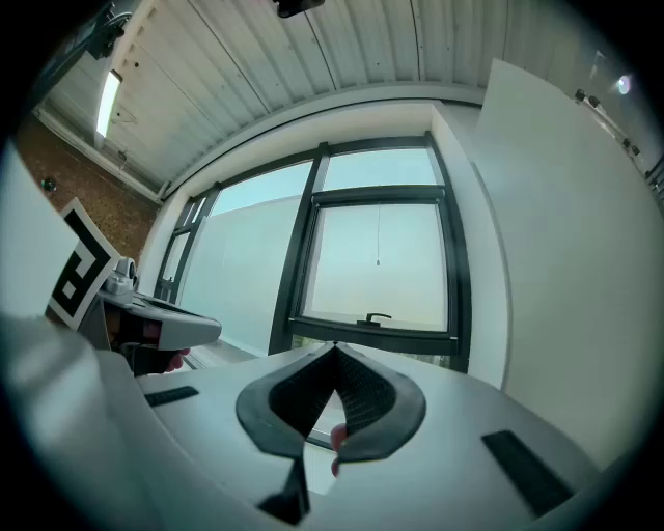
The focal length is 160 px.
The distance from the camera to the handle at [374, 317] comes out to 76 cm.
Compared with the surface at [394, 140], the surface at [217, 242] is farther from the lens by 29 cm.
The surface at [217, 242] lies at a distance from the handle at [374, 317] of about 162 cm.
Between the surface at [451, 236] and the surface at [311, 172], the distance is 105 cm.
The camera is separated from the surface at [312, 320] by 78 cm.
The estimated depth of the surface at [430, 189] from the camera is 79 cm.
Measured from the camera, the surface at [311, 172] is 109 cm away.
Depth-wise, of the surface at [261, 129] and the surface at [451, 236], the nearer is the surface at [451, 236].
